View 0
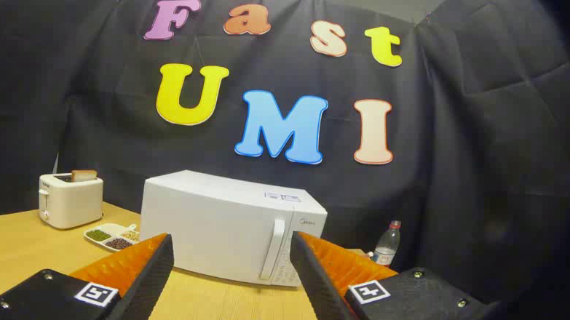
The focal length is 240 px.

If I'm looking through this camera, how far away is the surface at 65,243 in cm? 38.0
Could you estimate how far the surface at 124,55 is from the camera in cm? 82.9
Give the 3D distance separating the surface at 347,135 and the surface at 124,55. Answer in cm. 108.8
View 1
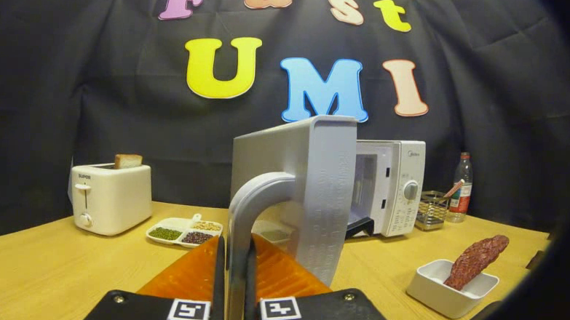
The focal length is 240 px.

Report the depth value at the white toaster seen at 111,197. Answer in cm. 38.6
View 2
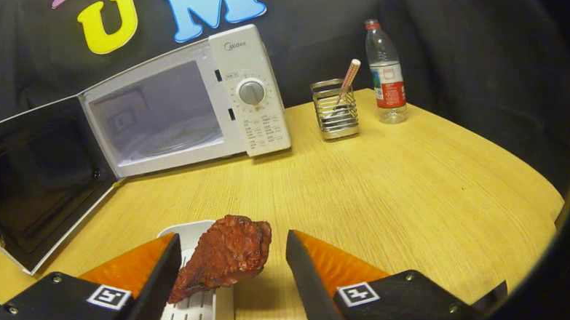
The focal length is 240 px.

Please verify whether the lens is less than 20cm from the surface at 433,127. nope
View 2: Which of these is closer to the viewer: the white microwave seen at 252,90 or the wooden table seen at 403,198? wooden table
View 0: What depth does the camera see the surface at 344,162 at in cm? 88.9
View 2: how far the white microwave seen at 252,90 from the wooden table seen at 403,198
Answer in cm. 27.4
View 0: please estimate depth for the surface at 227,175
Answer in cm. 88.7
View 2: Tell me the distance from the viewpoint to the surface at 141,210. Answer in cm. 32.5
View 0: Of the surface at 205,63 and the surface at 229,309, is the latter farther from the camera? nope
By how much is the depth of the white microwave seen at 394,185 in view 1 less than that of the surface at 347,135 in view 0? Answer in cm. 44.2
